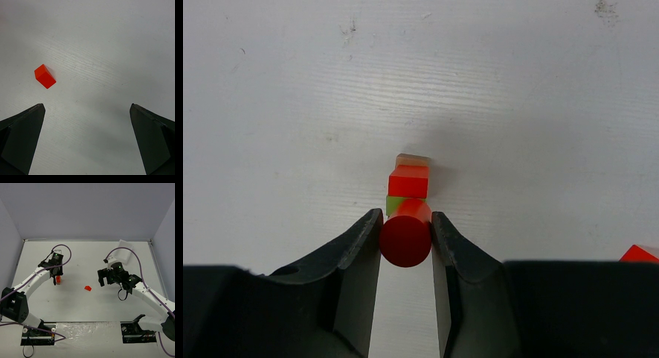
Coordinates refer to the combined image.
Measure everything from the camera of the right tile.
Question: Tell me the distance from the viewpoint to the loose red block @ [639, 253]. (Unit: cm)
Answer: roughly 24.7 centimetres

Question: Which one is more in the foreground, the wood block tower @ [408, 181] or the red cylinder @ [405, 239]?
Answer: the red cylinder

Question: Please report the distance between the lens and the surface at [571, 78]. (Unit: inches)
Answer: roughly 8.9 inches

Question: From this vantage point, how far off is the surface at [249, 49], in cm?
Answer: roughly 24.0 centimetres

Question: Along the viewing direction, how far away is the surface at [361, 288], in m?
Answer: roughly 0.091 metres

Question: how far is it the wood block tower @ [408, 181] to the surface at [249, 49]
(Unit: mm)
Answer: roughly 186 millimetres

